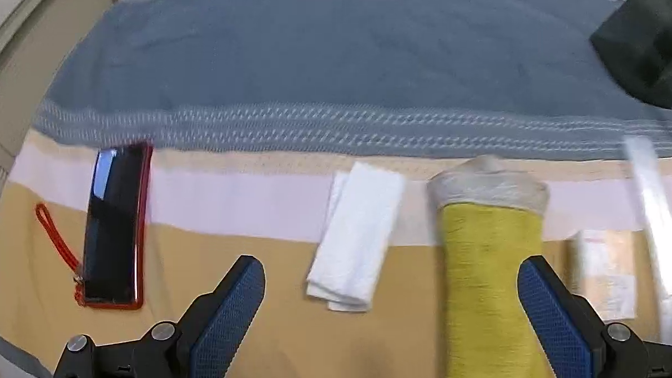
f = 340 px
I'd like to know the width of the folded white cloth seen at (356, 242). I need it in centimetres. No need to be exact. Something like 5 cm.
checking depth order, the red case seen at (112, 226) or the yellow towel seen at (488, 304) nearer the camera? The yellow towel is the nearer one.
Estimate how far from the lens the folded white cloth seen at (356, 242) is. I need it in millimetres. Close to 229 mm.
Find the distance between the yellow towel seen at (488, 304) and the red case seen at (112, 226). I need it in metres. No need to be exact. About 0.29 m, straight-line.
